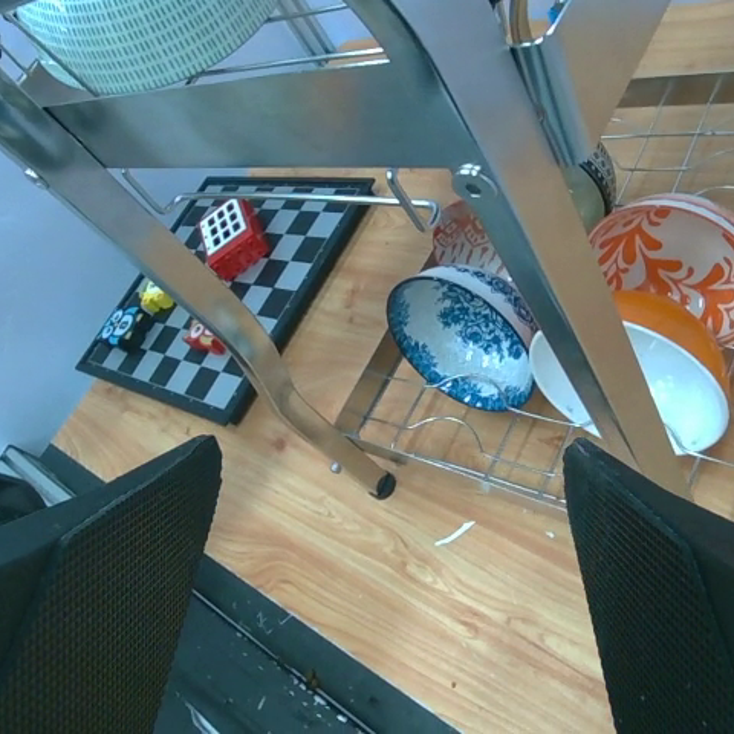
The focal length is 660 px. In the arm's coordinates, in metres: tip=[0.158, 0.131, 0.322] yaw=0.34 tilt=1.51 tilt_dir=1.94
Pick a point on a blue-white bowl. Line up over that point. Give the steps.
Blue-white bowl: pixel (461, 320)
Where the gripper would land: (650, 690)
Error right in the image ~ -0.076 m
Error up in the image ~ 0.249 m
Image right, in the arm's axes = (cos(yaw), sin(yaw)) = (cos(0.34), sin(0.34)) = (0.943, 0.333)
Image up, in the arm's axes = (-sin(yaw), cos(yaw)) = (-0.333, 0.943)
Move = error right * image right + error up * image up = -0.076 * (0.943, 0.333) + 0.249 * (-0.333, 0.943) = (-0.155, 0.209) m
Target = tip + move = (0.158, 0.131) + (-0.155, 0.209) = (0.003, 0.340) m
Length of the move = sqrt((-0.155)**2 + 0.209**2) = 0.260 m
Lined up before the move (within 0.02 m)? 0.260 >= 0.02, so no
